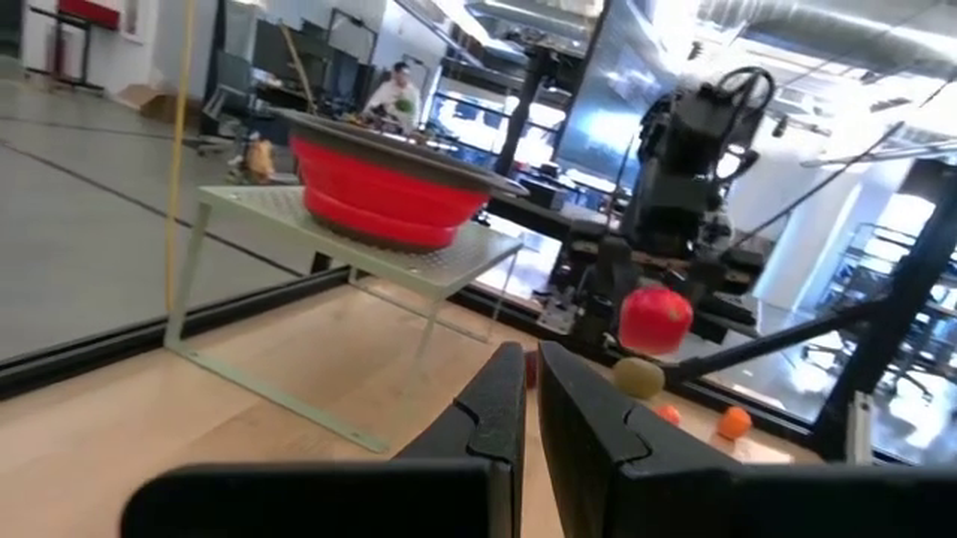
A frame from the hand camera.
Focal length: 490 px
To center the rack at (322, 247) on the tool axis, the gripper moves 13 centimeters left and 5 centimeters down.
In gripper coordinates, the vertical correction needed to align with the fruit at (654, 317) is 12 centimeters down.
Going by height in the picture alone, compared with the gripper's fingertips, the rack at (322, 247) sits higher.
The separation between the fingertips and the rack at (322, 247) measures 30 centimeters.
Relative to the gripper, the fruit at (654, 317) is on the right.
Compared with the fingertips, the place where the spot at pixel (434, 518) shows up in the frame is lower.
